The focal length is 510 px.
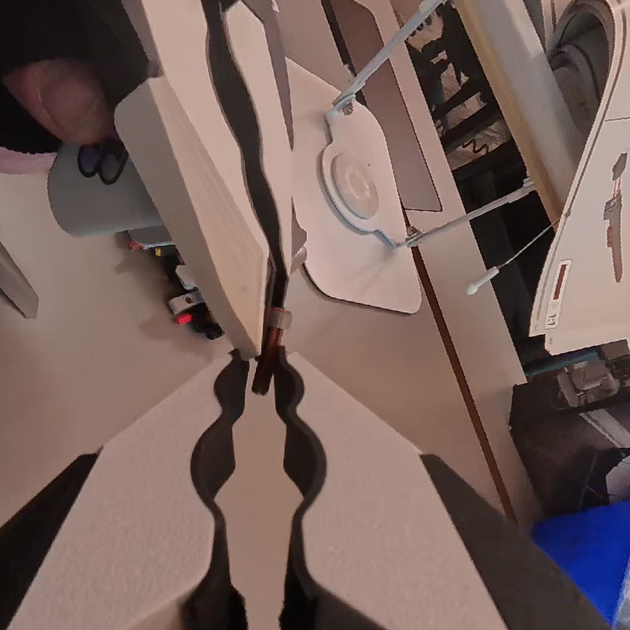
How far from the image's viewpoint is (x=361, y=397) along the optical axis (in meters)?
0.413

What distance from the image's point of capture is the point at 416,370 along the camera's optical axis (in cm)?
48.8

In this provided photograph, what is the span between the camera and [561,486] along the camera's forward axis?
56.6 centimetres

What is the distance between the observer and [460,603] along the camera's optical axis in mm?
65

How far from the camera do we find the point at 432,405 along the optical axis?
19.23 inches

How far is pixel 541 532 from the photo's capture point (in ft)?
1.754

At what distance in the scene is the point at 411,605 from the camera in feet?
0.209

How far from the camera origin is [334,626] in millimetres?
64

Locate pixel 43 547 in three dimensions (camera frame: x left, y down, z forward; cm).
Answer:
(4.0, 3.5, 6.6)

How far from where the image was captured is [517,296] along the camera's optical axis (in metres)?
1.256
